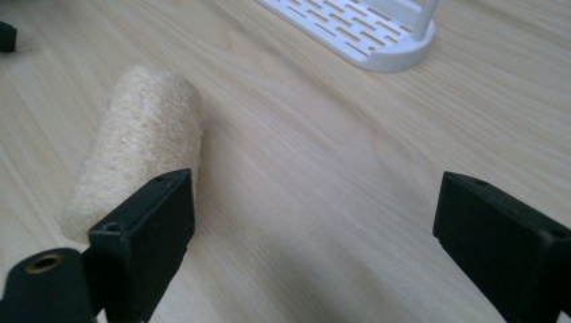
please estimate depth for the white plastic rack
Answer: Looking through the camera, the white plastic rack is about 0.215 meters away.
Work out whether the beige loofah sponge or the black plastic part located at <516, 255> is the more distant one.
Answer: When the beige loofah sponge and the black plastic part located at <516, 255> are compared by camera distance, the farther is the beige loofah sponge.
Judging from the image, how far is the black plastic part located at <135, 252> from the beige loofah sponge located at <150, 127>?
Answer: The 3D distance between the black plastic part located at <135, 252> and the beige loofah sponge located at <150, 127> comes to 0.067 meters.
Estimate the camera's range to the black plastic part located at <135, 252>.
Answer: The camera is separated from the black plastic part located at <135, 252> by 0.072 meters.
